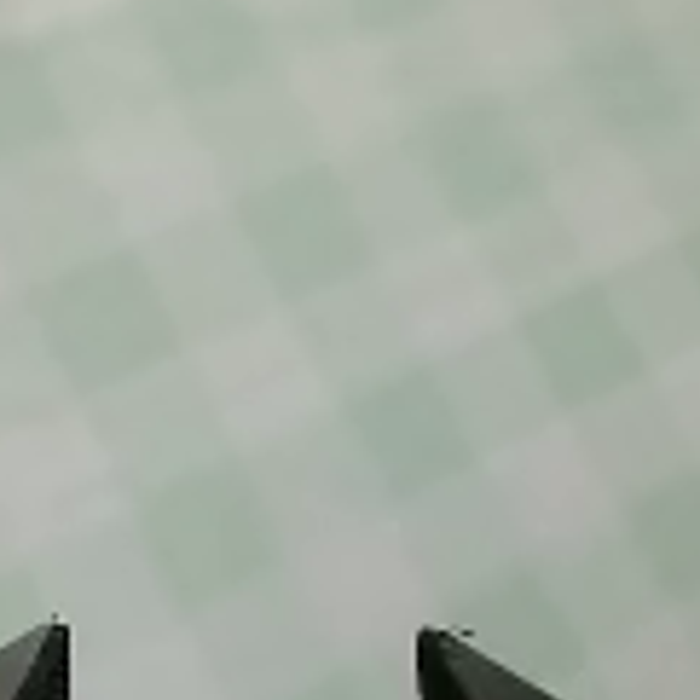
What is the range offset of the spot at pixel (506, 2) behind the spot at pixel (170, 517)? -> 10.8 cm
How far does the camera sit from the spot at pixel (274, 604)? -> 44.0 cm
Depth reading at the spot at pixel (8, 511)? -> 41.8 cm
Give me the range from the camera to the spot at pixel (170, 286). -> 45.9 cm
